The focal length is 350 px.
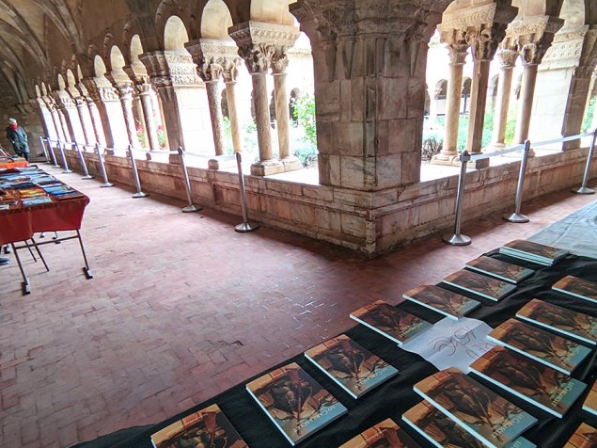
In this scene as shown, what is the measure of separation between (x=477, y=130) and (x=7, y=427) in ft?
20.3

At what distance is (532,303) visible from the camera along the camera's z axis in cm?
139

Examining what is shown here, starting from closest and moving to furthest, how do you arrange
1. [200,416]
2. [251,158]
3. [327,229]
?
1. [200,416]
2. [327,229]
3. [251,158]

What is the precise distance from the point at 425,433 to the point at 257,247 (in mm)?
4094

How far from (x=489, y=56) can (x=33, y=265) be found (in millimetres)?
7046

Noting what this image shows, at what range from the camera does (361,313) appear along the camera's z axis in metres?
1.50

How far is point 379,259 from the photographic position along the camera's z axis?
4.18 metres

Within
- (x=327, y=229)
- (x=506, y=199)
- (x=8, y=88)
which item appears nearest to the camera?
(x=327, y=229)

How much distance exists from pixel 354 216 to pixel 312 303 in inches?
55.3

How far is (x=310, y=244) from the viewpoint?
482 cm

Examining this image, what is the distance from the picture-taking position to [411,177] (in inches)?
171

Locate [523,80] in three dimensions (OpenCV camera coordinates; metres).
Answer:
(3.97, -2.53, 5.77)

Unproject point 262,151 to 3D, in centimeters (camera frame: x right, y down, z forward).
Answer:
(-56, -121, 580)

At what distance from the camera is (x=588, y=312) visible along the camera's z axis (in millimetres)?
1321

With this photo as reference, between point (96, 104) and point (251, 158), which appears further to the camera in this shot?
point (96, 104)

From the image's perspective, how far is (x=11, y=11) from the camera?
13.4 metres

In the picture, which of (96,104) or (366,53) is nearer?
(366,53)

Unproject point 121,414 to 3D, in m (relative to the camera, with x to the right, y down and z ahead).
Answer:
(-1.12, 1.22, 2.36)

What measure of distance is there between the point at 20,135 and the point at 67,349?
14596 millimetres

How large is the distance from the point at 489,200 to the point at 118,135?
10879 millimetres

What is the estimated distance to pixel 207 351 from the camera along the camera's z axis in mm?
2859

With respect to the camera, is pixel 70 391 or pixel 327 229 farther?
pixel 327 229

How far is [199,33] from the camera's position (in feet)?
19.9
